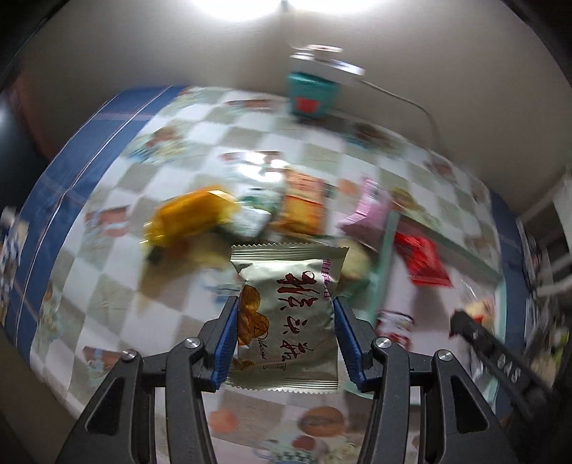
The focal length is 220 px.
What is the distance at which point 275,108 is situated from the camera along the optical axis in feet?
1.236

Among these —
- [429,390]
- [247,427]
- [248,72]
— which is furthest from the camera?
[248,72]

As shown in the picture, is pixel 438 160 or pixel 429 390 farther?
pixel 438 160

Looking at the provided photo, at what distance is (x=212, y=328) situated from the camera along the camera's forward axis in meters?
0.088

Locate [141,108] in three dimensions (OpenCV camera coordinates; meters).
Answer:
(-0.332, -0.316, 0.351)

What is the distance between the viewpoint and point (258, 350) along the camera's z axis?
0.334 feet

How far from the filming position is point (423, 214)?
31.1 cm

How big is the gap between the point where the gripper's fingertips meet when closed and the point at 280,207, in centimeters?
14.8

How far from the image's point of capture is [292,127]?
0.354 meters

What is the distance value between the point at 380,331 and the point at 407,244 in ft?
0.372

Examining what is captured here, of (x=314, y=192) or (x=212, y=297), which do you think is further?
(x=314, y=192)

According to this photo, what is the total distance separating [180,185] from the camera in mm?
275

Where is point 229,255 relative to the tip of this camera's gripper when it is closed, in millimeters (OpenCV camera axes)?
(-63, -24, 113)

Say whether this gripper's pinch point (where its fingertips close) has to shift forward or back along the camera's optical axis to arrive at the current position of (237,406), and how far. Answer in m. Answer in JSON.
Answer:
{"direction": "forward", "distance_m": 0.046}

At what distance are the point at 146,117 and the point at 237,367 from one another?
1.596ft

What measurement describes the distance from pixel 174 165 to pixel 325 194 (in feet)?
0.754

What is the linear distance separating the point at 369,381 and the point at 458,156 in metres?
0.579

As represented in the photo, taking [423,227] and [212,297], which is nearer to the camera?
[212,297]

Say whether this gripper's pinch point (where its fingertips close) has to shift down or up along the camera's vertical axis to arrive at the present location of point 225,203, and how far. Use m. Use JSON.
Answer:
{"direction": "up", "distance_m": 0.081}

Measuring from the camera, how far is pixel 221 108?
1.190 ft

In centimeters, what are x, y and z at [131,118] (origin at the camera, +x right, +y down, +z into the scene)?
(-33.9, -28.2, 33.5)

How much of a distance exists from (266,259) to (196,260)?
0.493 ft

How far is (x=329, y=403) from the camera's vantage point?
188mm

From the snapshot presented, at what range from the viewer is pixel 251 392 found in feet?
0.609

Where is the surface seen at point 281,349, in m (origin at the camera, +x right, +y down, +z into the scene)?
(-0.002, 0.052, 0.102)

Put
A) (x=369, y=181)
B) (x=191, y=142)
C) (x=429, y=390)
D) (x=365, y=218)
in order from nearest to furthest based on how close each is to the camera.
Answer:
(x=429, y=390) → (x=365, y=218) → (x=369, y=181) → (x=191, y=142)

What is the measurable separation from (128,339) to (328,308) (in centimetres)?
22.6
